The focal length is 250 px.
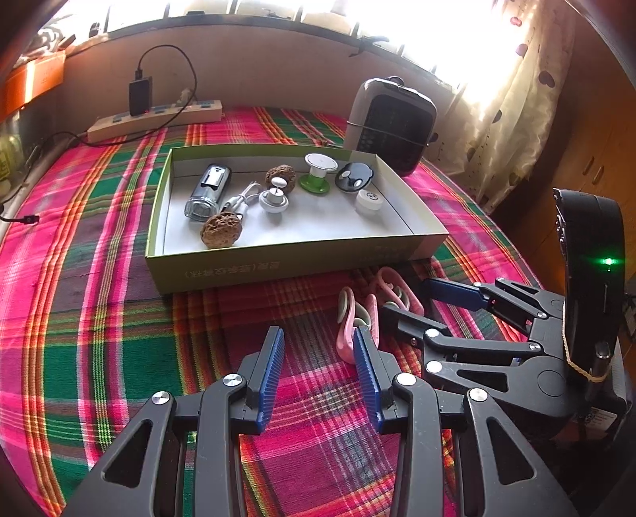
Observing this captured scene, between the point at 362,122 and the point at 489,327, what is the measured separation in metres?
0.275

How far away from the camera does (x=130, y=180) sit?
19.3 cm

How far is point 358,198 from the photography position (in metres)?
0.233

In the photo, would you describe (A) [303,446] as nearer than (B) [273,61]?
Yes

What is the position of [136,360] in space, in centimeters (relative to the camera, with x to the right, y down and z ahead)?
(-10.3, 5.1, 10.4)

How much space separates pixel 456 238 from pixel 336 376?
24.3 centimetres

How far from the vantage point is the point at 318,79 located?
427 mm

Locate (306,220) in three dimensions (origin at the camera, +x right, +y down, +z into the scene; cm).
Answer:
(-1.0, -4.4, 21.3)

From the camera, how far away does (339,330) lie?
0.503 ft

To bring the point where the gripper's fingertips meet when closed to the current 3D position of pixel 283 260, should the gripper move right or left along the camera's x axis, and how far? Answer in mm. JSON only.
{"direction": "left", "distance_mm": 21}

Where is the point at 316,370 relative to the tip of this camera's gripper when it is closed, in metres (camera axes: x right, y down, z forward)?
(-0.001, 0.023, 0.003)

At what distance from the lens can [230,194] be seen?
209mm

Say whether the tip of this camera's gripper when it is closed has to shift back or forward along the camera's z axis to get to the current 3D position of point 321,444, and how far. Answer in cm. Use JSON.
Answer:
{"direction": "back", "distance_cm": 2.5}

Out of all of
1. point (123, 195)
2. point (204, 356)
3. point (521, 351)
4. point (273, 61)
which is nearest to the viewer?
point (521, 351)

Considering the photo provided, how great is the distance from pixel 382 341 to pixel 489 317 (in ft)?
0.450

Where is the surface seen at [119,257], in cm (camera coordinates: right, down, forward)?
(-14.9, -1.0, 14.0)

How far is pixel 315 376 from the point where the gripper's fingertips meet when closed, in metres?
0.025

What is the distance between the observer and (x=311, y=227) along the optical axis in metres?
0.208

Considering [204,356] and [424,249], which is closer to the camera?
[204,356]

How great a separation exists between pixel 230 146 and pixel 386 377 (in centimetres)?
23.4

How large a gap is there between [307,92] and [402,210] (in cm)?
40.3

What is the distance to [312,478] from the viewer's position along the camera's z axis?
92 millimetres

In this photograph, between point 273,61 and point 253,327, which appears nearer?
point 253,327

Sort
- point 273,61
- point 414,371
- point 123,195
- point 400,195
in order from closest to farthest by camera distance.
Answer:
1. point 414,371
2. point 123,195
3. point 400,195
4. point 273,61

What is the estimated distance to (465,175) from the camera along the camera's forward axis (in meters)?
0.675

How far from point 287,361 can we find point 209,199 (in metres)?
0.130

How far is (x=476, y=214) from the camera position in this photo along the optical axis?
0.357 metres
